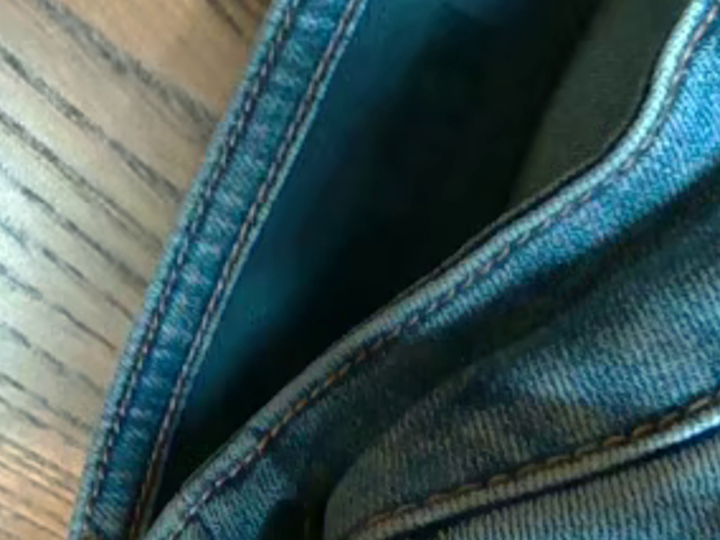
- How far off is the surface at (x=394, y=160) from whoever took this picture? In inches, please.
- roughly 4.9 in
- How far does the surface at (x=668, y=297) lie from the point of view of this shot? In inches, please.
- roughly 3.7 in
- Out of the surface at (x=84, y=348) and the surface at (x=92, y=74), which one is the farther away?
- the surface at (x=84, y=348)
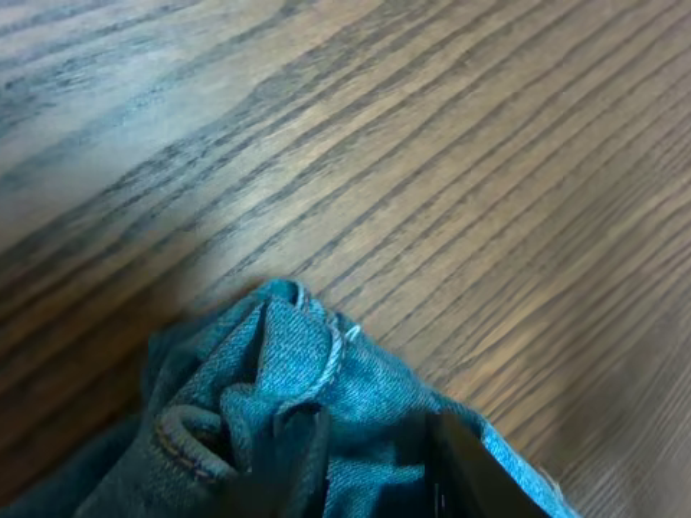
- How far off is the surface at (x=252, y=311) from whoever took this picture? In inches, please.
- roughly 4.4 in
- How far does the surface at (x=569, y=288) lie from the point of view of this shot? In inches, please.
- roughly 6.7 in
- Out of the surface at (x=602, y=28) and the surface at (x=310, y=350), which one is the farther away?
- the surface at (x=602, y=28)
